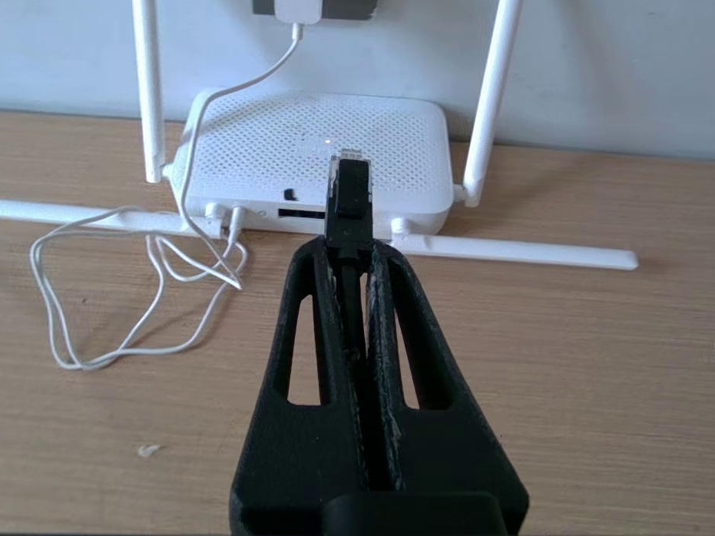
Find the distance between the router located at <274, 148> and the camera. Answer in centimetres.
35.1cm
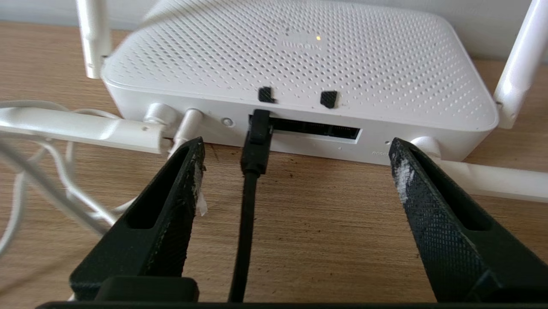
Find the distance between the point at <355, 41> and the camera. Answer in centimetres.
15.8cm
